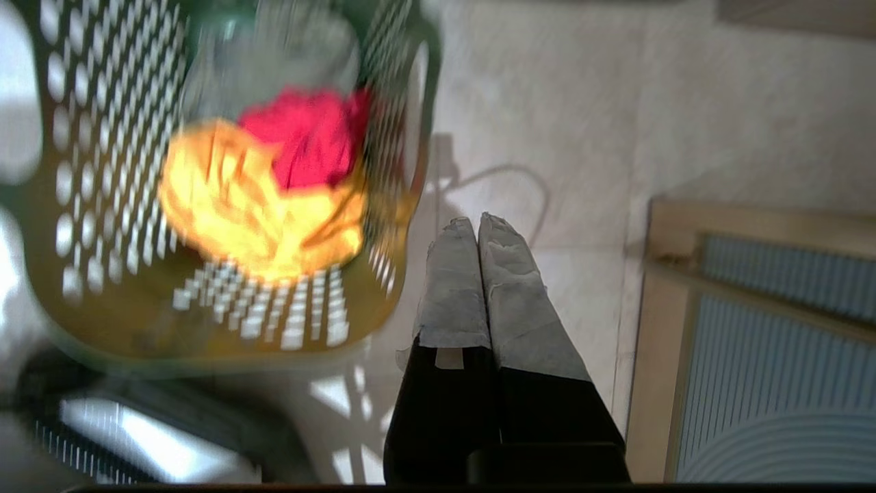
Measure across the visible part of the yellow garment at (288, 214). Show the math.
True span ~ 23.6 cm
Edges: (162, 176), (362, 237)
Apparent span = sqrt((362 - 162)**2 + (237 - 176)**2) = 209 px
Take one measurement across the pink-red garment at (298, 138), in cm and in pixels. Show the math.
True span ~ 12.6 cm
Edges: (256, 138), (362, 140)
Apparent span = sqrt((362 - 256)**2 + (140 - 138)**2) = 106 px
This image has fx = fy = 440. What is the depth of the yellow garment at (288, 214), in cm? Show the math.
Depth = focal length * true span / apparent span = 440 * 23.6 / 209 = 49.7 cm
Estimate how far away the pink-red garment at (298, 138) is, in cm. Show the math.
Depth = focal length * true span / apparent span = 440 * 12.6 / 106 = 52.3 cm
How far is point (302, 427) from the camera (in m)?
0.67
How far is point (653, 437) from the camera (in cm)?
76.8
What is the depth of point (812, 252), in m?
0.52
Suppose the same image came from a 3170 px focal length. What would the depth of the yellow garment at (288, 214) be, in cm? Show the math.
Depth = focal length * true span / apparent span = 3170 * 23.6 / 209 = 358.0 cm
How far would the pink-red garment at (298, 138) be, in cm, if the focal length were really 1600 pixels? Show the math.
Depth = focal length * true span / apparent span = 1600 * 12.6 / 106 = 190.2 cm
